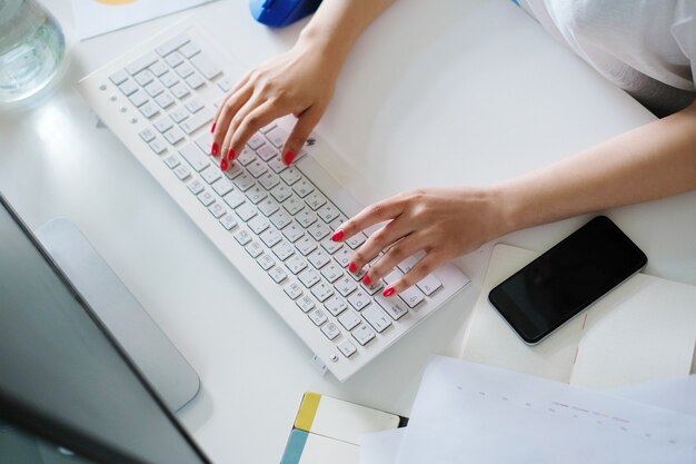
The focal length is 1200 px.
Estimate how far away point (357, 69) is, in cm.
126.1
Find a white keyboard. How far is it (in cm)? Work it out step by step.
Position in the image: (259, 201)
Edge pixels: (119, 58), (393, 342)
Size in pixels = √((393 − 119)² + (342 − 58)²) = 395 px
True size ≈ 38.8 cm
Distance from the camera = focal length × true size ÷ size in pixels = 1200 × 38.8 ÷ 395 = 117.9 cm
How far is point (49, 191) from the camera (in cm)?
122.5
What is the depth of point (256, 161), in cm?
121.7
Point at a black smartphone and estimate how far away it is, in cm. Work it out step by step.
Position in the image: (567, 279)
Edge pixels: (505, 318), (628, 238)
Size in pixels = √((628 − 505)² + (318 − 238)²) = 147 px
True size ≈ 13.7 cm
Distance from the camera = focal length × true size ÷ size in pixels = 1200 × 13.7 ÷ 147 = 111.8 cm
